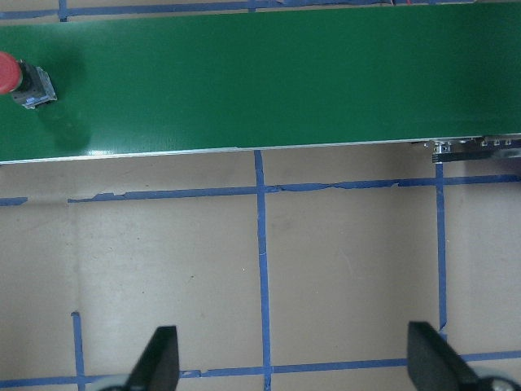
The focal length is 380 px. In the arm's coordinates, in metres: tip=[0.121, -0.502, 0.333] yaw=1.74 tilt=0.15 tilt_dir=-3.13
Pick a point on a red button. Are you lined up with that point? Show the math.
Red button: pixel (10, 68)
Where the gripper would land: (266, 248)
Offset right in the picture ≈ -0.243 m
Offset up in the picture ≈ 0.190 m
Picture right, in the arm's axes = (cos(yaw), sin(yaw)) = (cos(1.74), sin(1.74)) = (-0.168, 0.986)
Picture up, in the arm's axes = (-sin(yaw), cos(yaw)) = (-0.986, -0.168)
Move = offset right × picture right + offset up × picture up = -0.243 × (-0.168, 0.986) + 0.190 × (-0.986, -0.168) = (-0.147, -0.272) m
Target = tip + move = (0.121, -0.502) + (-0.147, -0.272) = (-0.026, -0.774) m
Length of the move = √((-0.147)² + (-0.272)²) = 0.309 m
Lined up (within 0.02 m)? 0.309 ≥ 0.02, so no
